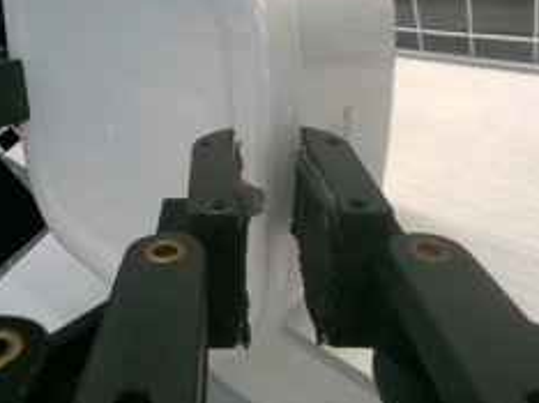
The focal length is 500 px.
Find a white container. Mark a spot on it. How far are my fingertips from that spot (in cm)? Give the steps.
Where the fingertips would meet: at (262, 171), depth ≈ 11.2 cm
White container: at (201, 14), depth ≈ 12.0 cm
Forward = object depth - fingertip depth = 12.0 - 11.2 = 0.8 cm
Right of the fingertips ≈ -1.4 cm
Down from the fingertips ≈ -3.7 cm
Distance = sqrt(forward^2 + right^2 + down^2) = sqrt(0.8^2 + (-1.4)^2 + (-3.7)^2) = 4.0 cm
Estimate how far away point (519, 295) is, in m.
0.15
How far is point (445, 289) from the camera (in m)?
0.06
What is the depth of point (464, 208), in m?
0.17
